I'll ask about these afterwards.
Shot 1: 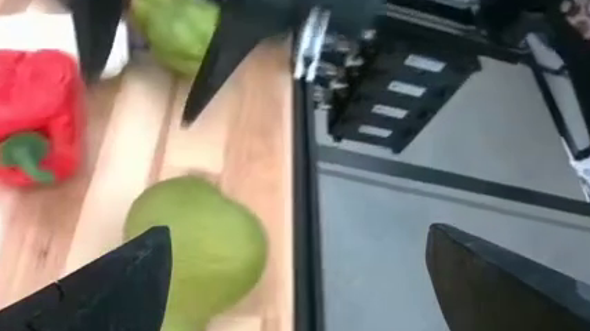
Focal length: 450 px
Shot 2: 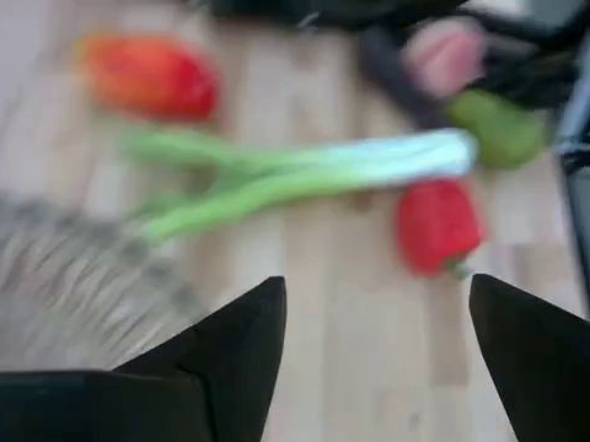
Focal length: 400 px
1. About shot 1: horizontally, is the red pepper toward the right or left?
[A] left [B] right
A
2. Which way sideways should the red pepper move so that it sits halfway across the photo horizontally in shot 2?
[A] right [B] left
B
